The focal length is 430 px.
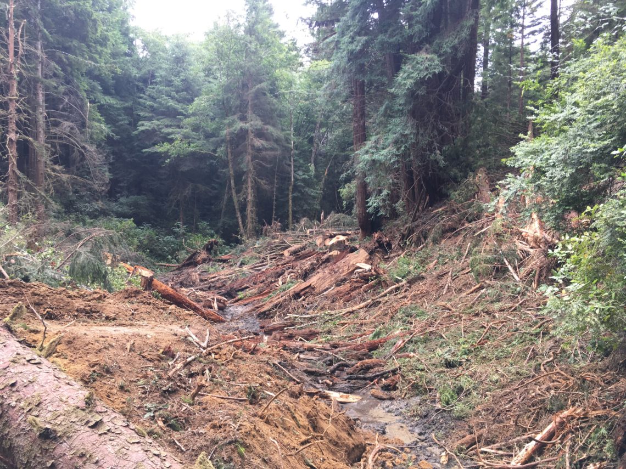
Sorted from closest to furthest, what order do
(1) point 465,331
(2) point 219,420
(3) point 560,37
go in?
(2) point 219,420 < (1) point 465,331 < (3) point 560,37

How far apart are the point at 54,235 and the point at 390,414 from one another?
1105 cm

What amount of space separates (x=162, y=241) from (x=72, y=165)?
6301 millimetres

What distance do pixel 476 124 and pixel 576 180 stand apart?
787cm

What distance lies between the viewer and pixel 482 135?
12.8 metres

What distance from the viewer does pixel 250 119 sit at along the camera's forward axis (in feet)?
80.1

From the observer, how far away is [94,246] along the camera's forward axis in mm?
8719

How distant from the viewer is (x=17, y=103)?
1436cm

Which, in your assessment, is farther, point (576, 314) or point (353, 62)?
point (353, 62)

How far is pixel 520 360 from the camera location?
19.7 feet

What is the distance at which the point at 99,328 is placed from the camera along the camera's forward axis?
512 cm

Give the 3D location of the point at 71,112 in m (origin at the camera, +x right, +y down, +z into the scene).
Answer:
(-11.68, -5.91, 20.59)

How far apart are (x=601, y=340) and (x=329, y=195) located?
24660 mm

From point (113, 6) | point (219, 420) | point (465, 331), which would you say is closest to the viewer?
point (219, 420)

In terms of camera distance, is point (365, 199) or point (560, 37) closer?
point (365, 199)

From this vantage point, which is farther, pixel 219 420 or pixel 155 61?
pixel 155 61

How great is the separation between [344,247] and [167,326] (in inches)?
334

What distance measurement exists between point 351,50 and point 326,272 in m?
7.27

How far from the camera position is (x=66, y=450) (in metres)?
2.32

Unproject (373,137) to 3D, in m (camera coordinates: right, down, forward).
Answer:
(1.89, -3.04, 13.43)

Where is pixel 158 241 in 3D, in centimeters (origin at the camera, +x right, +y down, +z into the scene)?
(-914, 39, 2531)

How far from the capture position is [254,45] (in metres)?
24.0

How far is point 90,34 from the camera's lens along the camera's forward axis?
19.4 metres
